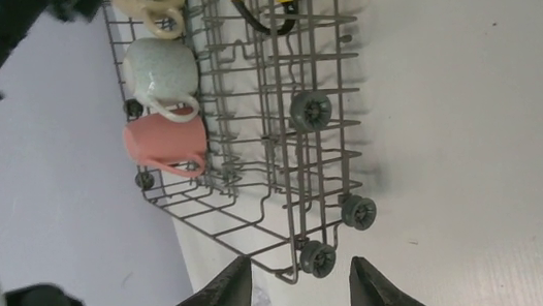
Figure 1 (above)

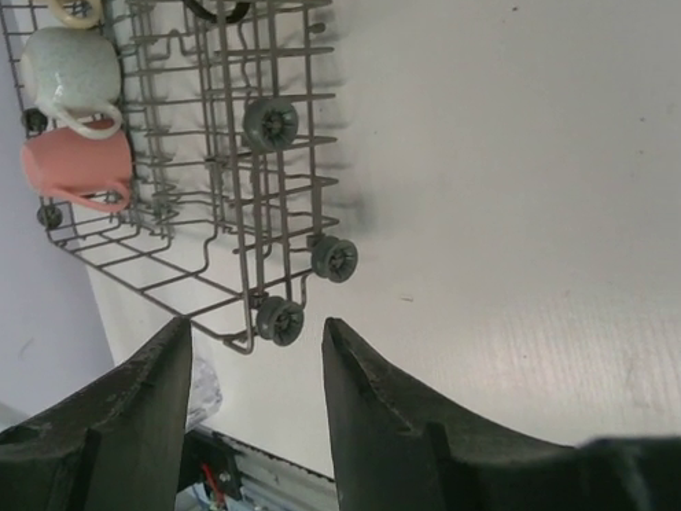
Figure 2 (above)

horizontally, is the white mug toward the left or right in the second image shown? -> left
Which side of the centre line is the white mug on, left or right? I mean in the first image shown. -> left
